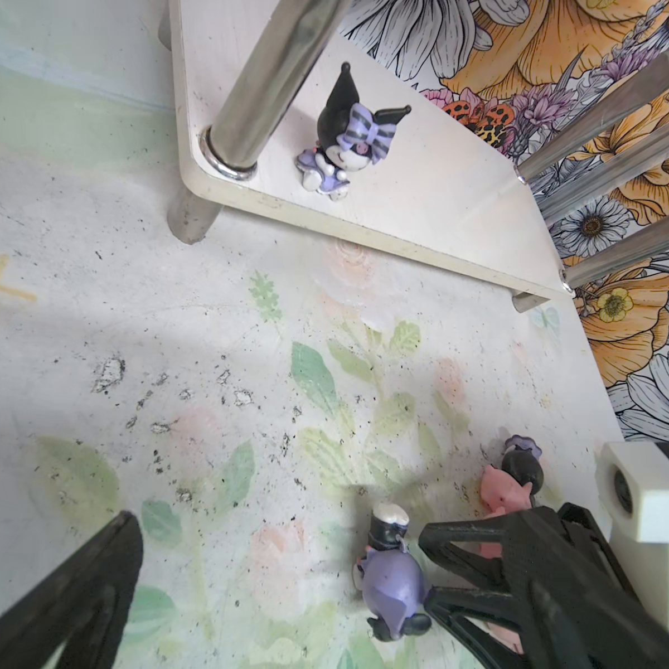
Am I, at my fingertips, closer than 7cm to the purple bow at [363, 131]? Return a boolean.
False
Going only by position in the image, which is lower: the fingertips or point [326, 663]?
Point [326, 663]
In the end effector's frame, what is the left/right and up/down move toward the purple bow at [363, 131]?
2.1cm right / 8.3cm up
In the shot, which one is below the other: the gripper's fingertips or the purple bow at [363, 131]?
The gripper's fingertips
